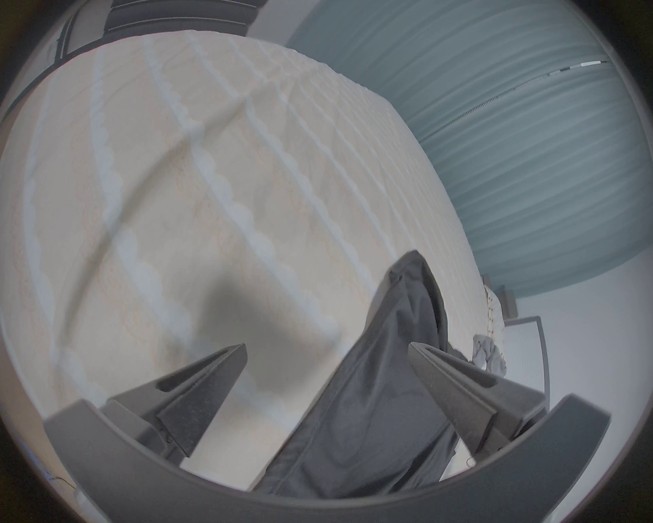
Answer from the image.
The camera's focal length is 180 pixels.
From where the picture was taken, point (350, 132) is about 27.8 centimetres away.
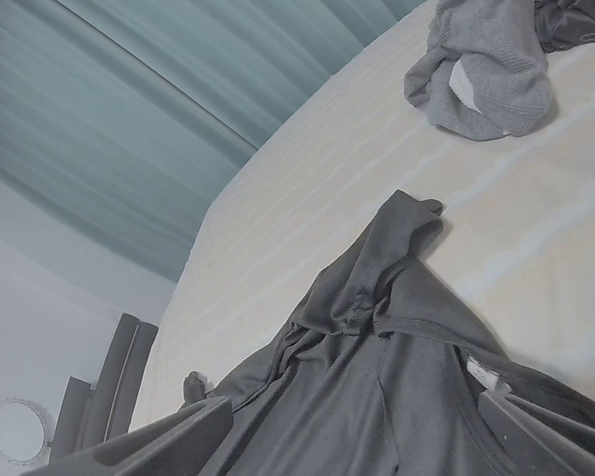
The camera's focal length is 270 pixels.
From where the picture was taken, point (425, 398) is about 13.7 centimetres away.
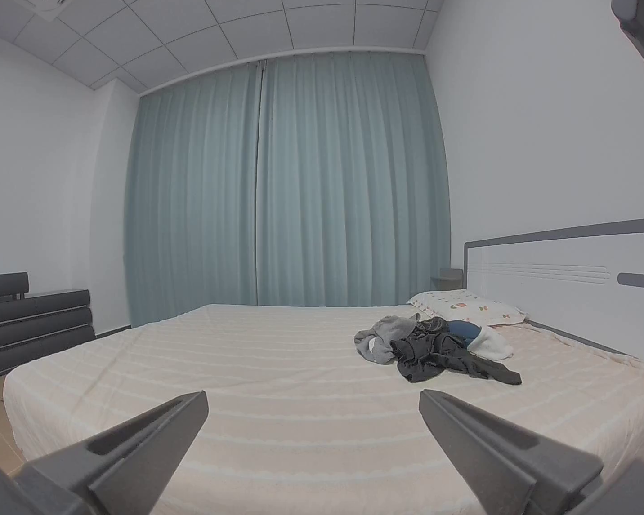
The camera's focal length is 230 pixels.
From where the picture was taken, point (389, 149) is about 193.6 centimetres away.
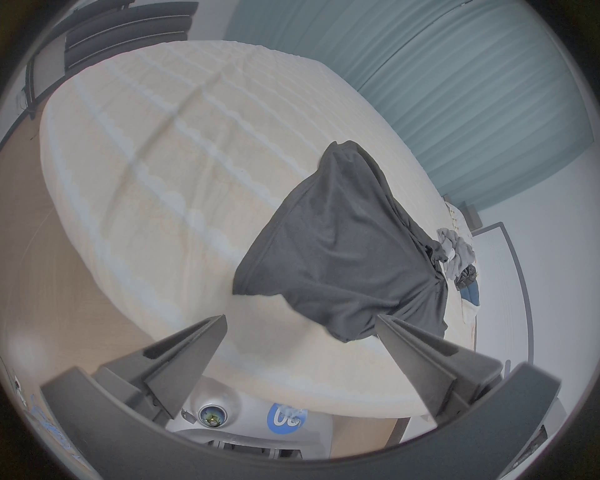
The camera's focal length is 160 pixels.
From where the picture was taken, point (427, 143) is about 103.6 centimetres away.
